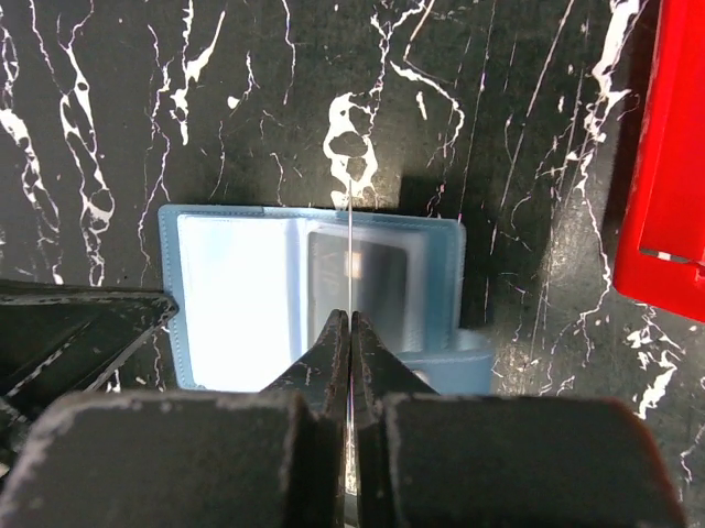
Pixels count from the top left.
> Which object has the greater depth, the point at (468, 341) or the point at (642, 275)? Use a full sentence.
Of the point at (468, 341) and the point at (642, 275), the more remote from the camera is the point at (468, 341).
> Less than 40 cm from the camera: is that where the point at (72, 332) is? Return a boolean.
true
> What depth does the camera see the point at (23, 28) at? In cm, please. Use a full sentence.
The distance between the lens and the point at (23, 28) is 23.7 cm.
> How do the point at (522, 383) and the point at (23, 233) compare, which is closer to the camera? Use a full sentence.
Comparing the point at (522, 383) with the point at (23, 233), the nearer to the camera is the point at (522, 383).
